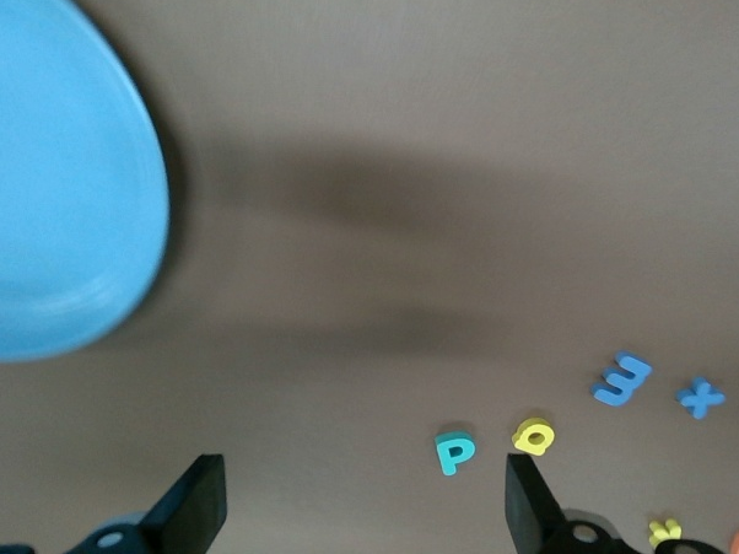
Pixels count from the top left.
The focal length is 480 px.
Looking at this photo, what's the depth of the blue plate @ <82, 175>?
Approximately 232 millimeters.
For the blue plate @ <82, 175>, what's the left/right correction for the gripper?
144 millimeters to the left.
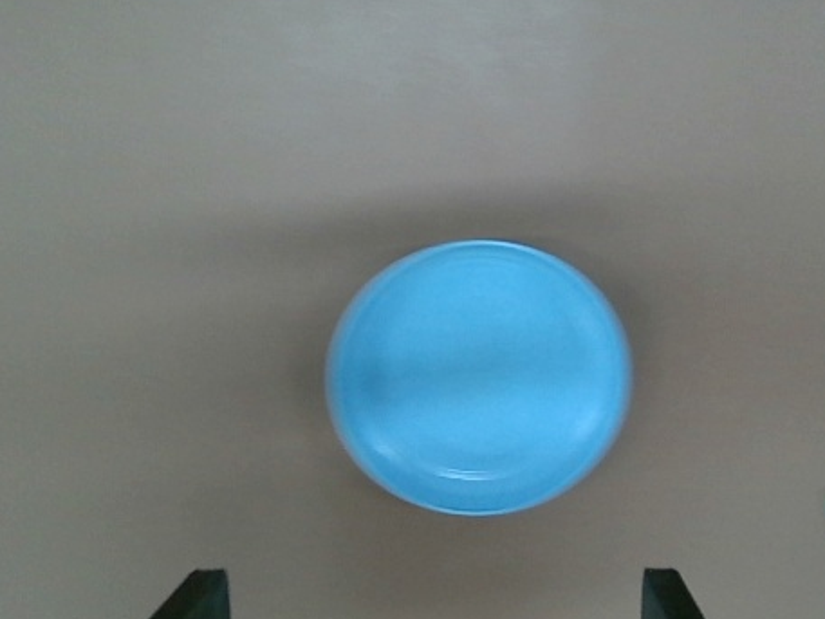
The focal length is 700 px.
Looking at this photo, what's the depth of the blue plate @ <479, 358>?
Approximately 484 millimeters.
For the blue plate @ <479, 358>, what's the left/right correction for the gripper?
8 millimeters to the right.
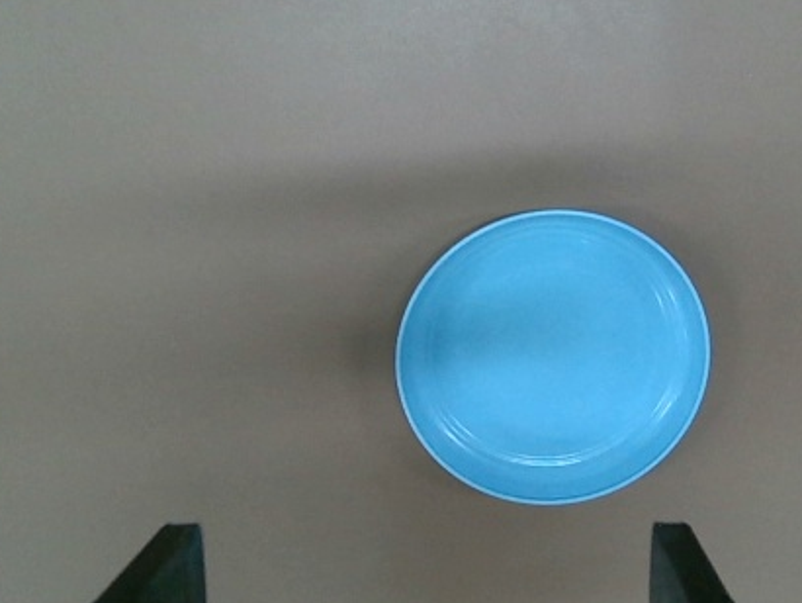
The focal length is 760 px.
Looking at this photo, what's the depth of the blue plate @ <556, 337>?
Approximately 491 millimeters.
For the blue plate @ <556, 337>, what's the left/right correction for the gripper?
61 millimeters to the right.
